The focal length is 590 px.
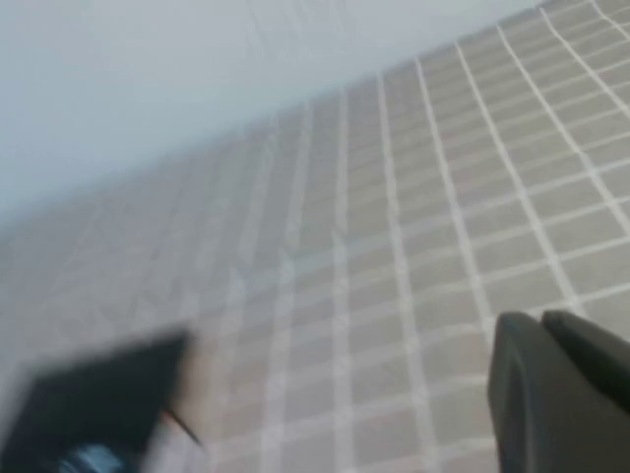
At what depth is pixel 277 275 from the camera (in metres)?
0.508

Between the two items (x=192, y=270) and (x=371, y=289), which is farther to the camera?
(x=192, y=270)

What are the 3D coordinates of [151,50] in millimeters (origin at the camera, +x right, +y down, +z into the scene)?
(-198, -245, 760)

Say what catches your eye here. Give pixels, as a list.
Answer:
- glasses case (94, 408)

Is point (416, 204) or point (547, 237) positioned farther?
point (416, 204)

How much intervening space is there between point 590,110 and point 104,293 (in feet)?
1.617

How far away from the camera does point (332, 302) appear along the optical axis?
44.7 cm

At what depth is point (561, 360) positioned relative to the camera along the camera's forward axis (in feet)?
0.289

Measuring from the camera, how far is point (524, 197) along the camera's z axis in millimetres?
446

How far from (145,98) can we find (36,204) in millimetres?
245

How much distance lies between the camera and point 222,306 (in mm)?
507

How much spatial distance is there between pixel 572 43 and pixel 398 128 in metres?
0.196

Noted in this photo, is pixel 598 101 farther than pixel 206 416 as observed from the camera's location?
Yes

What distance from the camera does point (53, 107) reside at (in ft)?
2.645

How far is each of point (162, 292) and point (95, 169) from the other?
364 mm

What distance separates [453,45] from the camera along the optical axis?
2.497 feet

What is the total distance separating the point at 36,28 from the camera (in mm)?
745

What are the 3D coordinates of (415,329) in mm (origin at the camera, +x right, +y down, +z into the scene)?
(71, 57, 387)
